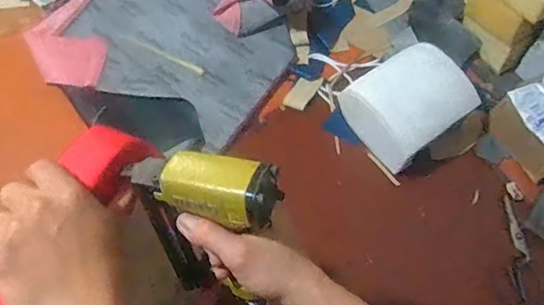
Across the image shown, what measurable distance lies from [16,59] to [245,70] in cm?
48.3

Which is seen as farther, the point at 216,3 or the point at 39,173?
the point at 216,3

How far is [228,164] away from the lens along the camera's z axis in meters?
0.396

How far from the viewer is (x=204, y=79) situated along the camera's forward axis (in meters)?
1.024

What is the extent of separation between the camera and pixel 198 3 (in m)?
1.087

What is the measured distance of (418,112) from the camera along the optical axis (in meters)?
0.878

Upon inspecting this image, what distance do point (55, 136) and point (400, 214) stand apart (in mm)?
666

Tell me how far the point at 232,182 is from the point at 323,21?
80.0 centimetres

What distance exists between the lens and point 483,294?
0.864m

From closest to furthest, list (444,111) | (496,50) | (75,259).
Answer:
(75,259) < (444,111) < (496,50)

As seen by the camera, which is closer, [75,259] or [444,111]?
[75,259]

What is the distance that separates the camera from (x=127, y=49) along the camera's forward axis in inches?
41.78

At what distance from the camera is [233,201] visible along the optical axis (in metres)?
0.378

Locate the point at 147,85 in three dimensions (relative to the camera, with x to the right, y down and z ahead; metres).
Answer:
(-0.255, -0.138, 1.012)

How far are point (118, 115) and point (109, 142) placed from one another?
552 millimetres

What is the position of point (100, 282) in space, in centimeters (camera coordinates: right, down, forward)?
(-12.8, 9.7, 36.7)

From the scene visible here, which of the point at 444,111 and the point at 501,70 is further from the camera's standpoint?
the point at 501,70

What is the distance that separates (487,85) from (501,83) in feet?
0.101

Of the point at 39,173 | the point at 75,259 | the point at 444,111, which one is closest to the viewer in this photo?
the point at 75,259

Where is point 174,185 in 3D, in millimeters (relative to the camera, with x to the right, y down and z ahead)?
(-78, 26, 396)

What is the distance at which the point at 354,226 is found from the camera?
0.907m

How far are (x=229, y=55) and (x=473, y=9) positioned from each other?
0.513 m

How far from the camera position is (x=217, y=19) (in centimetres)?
105.6
